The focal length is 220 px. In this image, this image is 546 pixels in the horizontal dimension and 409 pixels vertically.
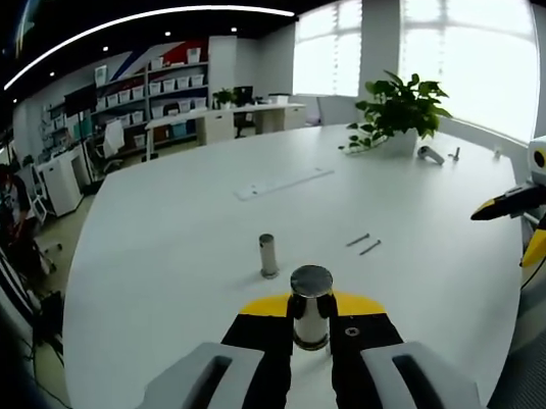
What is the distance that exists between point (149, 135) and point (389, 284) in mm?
2980

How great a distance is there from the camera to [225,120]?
8.567 ft

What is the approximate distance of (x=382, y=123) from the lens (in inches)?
29.01

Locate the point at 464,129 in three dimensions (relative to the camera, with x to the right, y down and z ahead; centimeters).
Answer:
(194.6, -79.5, 147.4)

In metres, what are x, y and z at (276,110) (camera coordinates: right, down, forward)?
(0.013, -1.463, 3.168)

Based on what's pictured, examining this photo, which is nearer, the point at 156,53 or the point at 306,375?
the point at 306,375

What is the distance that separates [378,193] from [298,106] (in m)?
2.968

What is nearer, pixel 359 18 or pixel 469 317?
pixel 469 317

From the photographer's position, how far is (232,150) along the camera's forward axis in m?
0.867

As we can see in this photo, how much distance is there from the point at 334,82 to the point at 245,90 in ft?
4.873

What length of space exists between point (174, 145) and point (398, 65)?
4.485m

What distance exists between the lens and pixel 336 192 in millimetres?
503

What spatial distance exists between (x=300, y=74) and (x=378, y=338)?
434.8 cm

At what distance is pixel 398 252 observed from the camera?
1.003 ft

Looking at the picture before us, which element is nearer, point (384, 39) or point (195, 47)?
point (384, 39)

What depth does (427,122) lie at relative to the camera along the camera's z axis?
635 mm

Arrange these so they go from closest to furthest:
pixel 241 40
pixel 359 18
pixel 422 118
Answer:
pixel 422 118, pixel 359 18, pixel 241 40

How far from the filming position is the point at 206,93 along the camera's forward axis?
435.1 cm

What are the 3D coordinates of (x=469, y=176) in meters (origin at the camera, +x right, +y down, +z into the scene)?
(0.746, -0.105, 0.569)

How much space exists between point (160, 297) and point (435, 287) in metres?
0.395

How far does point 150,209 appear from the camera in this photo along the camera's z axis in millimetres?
475

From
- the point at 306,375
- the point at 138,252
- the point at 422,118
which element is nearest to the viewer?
the point at 306,375

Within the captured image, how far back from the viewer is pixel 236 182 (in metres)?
0.584
